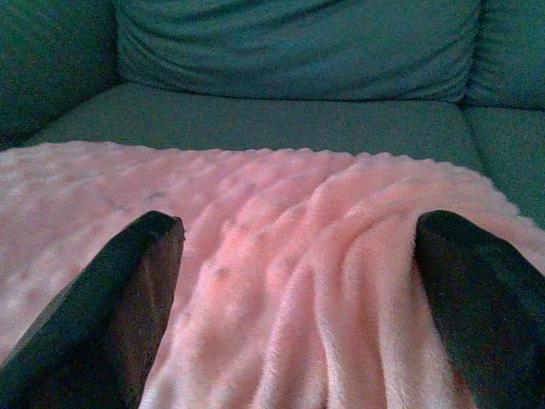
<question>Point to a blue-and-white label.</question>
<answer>Not found.</answer>
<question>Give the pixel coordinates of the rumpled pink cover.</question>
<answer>(281, 229)</answer>
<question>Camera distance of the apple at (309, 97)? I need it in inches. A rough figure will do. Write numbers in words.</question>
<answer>Not in view.</answer>
